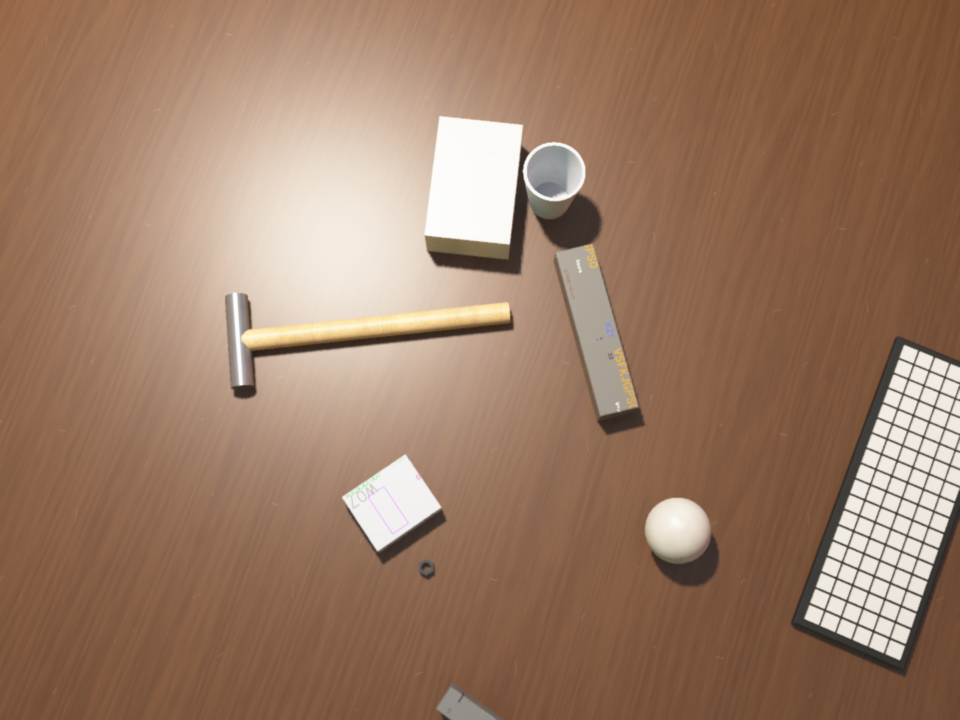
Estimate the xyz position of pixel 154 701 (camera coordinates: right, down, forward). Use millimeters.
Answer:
(-360, 378, 1260)

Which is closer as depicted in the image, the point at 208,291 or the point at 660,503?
the point at 660,503

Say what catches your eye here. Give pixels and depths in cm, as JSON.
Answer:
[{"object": "keyboard", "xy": [890, 512], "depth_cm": 128.7}, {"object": "box", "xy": [473, 188], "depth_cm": 132.2}]

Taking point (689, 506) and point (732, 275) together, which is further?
point (732, 275)

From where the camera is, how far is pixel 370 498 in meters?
1.28

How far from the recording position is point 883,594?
49.94 inches

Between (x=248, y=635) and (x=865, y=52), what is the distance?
1.02 meters

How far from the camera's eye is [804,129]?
140.3 centimetres

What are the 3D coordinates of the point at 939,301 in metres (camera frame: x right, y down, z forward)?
(0.547, -0.070, 1.357)

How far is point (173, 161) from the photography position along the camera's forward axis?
1392 millimetres

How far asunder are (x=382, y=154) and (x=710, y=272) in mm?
423

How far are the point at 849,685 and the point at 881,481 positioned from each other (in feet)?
0.76

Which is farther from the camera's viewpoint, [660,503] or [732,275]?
[732,275]

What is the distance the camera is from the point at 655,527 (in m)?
1.24

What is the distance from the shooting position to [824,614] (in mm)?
1267

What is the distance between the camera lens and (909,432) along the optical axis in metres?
1.31

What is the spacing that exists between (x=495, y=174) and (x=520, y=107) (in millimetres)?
130

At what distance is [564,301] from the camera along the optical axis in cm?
135.4
